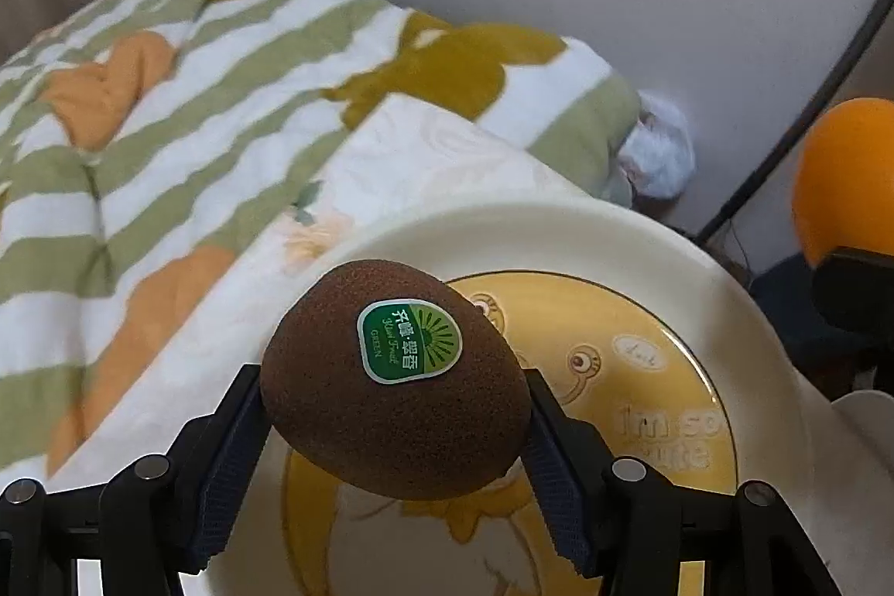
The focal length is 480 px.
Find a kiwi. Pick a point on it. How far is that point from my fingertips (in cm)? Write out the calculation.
Where the fingertips would meet: pixel (391, 377), depth ≈ 13.1 cm
Kiwi: pixel (432, 423), depth ≈ 8.7 cm
Ahead = object depth − fingertip depth = 8.7 − 13.1 = -4.4 cm
Right of the fingertips ≈ 0.8 cm
Down from the fingertips ≈ -0.2 cm
Distance = √(ahead² + right² + down²) = √((-4.4)² + 0.8² + (-0.2)²) = 4.5 cm
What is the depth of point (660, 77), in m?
0.566
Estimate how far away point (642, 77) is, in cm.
59.1
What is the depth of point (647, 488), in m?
0.067
